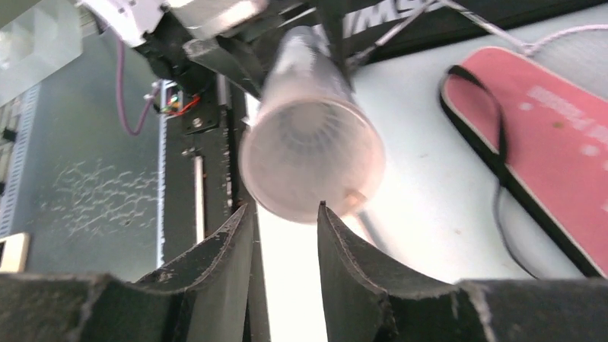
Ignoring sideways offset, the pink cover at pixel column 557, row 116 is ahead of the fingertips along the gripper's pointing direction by 19.8 cm.
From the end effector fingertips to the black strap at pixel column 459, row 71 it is 37.4 cm.
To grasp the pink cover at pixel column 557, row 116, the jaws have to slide right.
